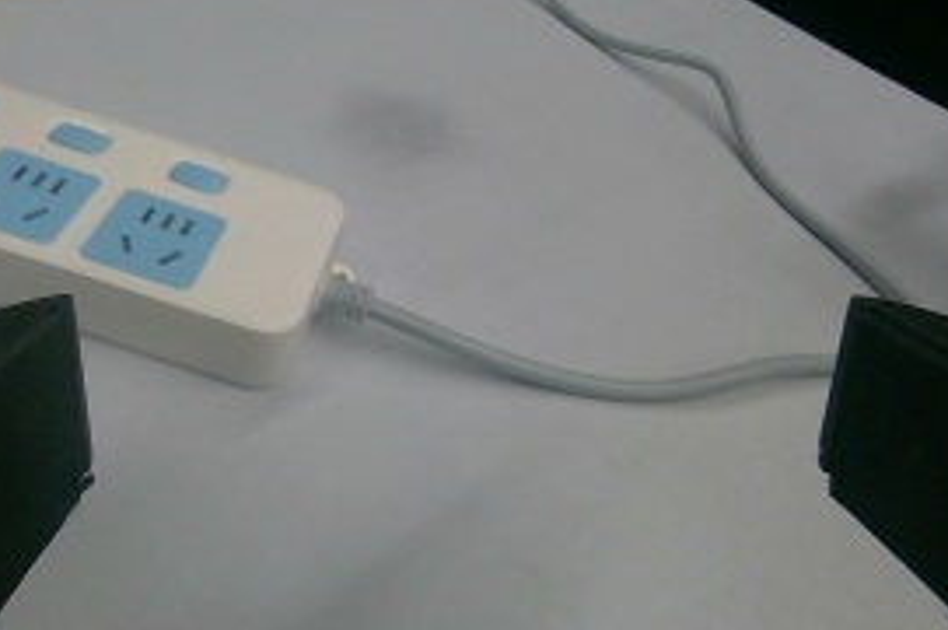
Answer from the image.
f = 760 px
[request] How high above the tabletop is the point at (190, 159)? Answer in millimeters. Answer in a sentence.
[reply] Its height is 27 mm.
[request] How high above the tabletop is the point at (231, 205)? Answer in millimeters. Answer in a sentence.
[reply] Its height is 27 mm.
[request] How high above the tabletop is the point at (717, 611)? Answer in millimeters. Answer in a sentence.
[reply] It's 0 mm up.
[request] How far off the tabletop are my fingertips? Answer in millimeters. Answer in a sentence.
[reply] The drop is 115 mm.
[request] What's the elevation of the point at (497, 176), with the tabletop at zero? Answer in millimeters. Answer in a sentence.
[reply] Its height is 0 mm.
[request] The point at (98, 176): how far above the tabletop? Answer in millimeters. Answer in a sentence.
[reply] Its height is 28 mm.
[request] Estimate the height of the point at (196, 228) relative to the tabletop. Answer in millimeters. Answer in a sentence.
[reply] Its height is 27 mm.
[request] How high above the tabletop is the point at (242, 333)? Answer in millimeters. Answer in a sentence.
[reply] Its height is 25 mm.
